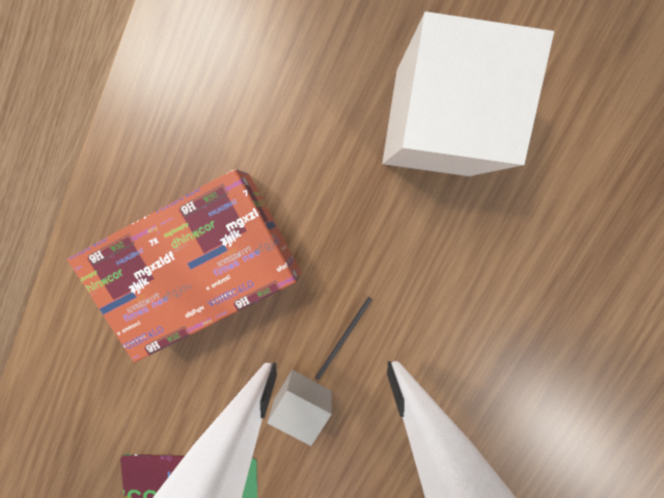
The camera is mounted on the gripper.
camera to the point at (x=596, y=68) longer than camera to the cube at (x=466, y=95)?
yes
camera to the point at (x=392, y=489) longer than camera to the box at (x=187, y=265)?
yes
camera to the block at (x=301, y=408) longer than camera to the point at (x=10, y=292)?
no
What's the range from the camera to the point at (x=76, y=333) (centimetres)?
17.8 cm
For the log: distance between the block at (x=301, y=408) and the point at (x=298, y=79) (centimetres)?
17.5 cm
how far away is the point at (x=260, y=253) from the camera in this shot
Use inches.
5.7 in
